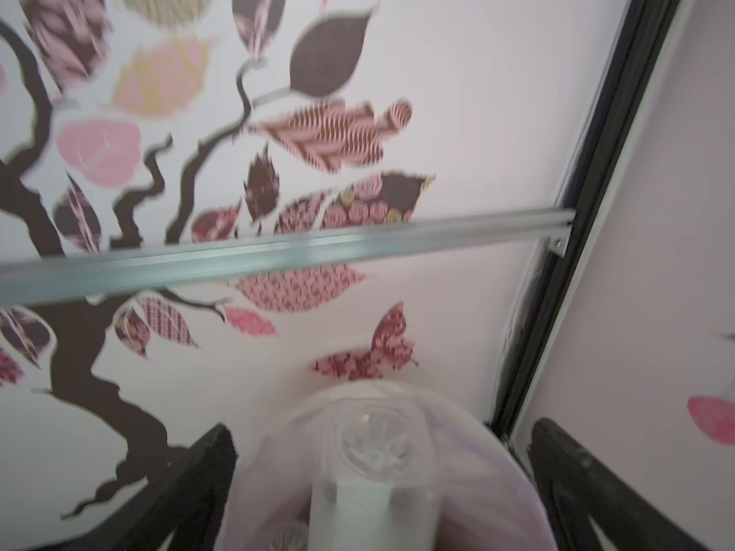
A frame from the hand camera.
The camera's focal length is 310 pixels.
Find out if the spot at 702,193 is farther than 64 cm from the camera nope
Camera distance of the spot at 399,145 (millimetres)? From the viewpoint of this photo, the spot at 399,145 is 329 mm away.
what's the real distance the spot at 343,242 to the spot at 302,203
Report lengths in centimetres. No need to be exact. In the real scene, the spot at 343,242 and the spot at 302,203 are separated by 6 cm, point to point.
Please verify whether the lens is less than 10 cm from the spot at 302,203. nope
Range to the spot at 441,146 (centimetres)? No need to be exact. The spot at 441,146 is at a depth of 34 cm.
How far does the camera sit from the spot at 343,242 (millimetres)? From where the picture was taken, the spot at 343,242 is about 342 mm away.
